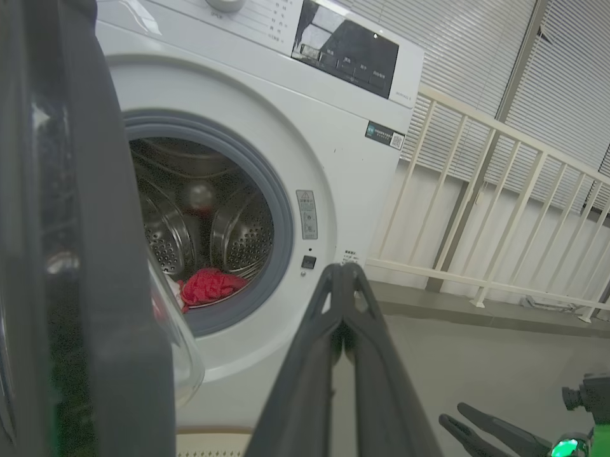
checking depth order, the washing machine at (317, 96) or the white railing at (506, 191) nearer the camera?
That would be the washing machine.
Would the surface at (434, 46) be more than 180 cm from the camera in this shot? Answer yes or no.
no
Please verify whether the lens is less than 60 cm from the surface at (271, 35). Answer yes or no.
yes
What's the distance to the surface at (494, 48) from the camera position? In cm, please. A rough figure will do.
It's about 129 cm away.
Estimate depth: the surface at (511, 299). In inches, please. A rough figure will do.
I'd estimate 71 in.
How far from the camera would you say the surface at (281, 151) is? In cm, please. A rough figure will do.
The surface at (281, 151) sits about 44 cm away.
